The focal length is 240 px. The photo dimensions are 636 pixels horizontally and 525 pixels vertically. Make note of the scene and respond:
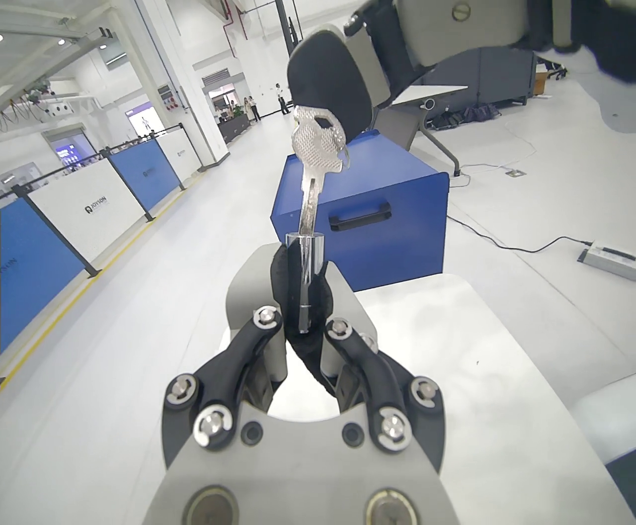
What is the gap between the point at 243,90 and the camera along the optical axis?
642.2 cm

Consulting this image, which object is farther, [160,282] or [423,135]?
[423,135]

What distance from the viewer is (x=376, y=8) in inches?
4.35

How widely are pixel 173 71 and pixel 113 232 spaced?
3.843 m

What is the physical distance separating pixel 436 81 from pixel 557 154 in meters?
2.040

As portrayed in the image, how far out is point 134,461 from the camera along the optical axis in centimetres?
100.8

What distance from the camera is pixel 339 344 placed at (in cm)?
8.3

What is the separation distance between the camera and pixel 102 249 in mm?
3002

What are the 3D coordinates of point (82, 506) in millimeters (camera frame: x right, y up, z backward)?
(-979, -1058, -889)

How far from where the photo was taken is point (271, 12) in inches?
217.31

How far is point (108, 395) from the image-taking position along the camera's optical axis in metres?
1.344

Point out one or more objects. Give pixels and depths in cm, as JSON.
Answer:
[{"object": "flat silver key", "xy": [315, 144], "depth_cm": 11.1}, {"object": "blue metal cabinet", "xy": [377, 209], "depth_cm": 54.7}, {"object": "short chrome lock cylinder", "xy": [304, 269], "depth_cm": 11.3}]

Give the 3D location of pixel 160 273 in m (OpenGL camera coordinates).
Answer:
(-1.446, -0.067, -2.354)

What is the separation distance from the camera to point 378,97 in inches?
5.39

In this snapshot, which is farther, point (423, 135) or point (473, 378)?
point (423, 135)

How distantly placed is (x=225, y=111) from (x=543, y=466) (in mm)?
8270

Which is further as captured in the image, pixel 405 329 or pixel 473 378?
pixel 405 329

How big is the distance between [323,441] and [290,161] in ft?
3.439
